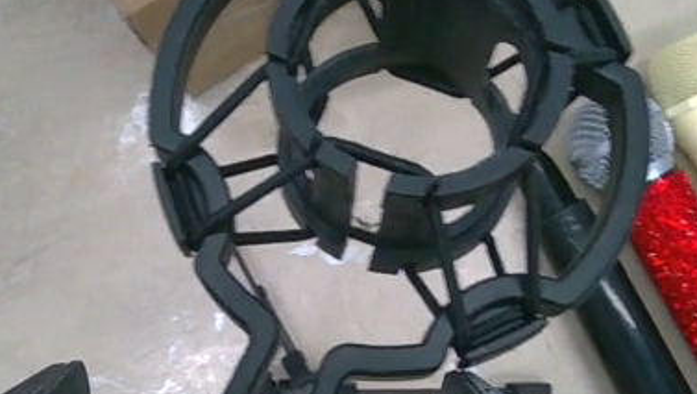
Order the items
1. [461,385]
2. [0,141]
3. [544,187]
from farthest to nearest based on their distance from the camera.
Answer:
[0,141] → [544,187] → [461,385]

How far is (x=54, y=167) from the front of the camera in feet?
1.456

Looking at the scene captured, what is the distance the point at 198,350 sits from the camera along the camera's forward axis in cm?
42.9

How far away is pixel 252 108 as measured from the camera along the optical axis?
1.471ft

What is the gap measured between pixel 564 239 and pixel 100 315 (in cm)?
25.1

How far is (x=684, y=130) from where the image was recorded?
412 mm

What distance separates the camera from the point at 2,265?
1.431 feet

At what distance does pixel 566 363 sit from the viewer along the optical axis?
16.86 inches

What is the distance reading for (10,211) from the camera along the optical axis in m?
0.440

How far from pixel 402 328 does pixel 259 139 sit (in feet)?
0.426

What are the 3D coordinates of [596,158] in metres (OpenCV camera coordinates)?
(0.121, -0.018, 0.402)

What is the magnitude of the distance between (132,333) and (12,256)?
0.269ft

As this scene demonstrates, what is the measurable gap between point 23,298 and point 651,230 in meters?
0.336

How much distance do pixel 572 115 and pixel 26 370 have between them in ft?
1.086

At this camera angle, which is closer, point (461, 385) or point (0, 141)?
point (461, 385)

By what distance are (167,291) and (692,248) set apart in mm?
272

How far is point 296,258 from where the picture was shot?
43.6cm

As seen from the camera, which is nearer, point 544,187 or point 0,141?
point 544,187

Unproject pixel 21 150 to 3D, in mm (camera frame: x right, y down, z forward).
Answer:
(-187, -26, 445)

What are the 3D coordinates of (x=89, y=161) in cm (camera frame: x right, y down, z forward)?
(-14.7, -2.0, 44.4)

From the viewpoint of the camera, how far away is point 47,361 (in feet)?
1.407

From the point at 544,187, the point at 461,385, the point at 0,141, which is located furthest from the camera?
the point at 0,141
